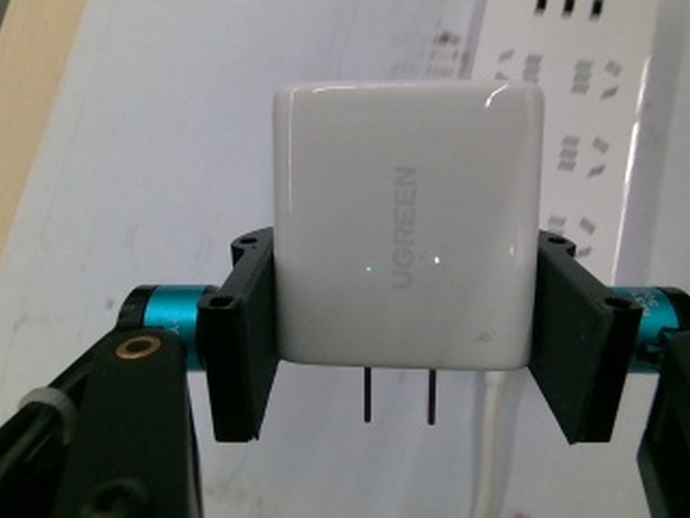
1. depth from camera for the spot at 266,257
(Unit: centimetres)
about 9.1 centimetres
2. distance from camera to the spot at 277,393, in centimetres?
about 26.5 centimetres
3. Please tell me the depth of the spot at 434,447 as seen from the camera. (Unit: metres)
about 0.244 metres
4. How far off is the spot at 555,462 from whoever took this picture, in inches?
about 9.1 inches
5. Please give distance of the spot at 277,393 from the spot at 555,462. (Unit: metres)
about 0.150 metres
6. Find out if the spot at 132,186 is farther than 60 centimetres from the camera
no
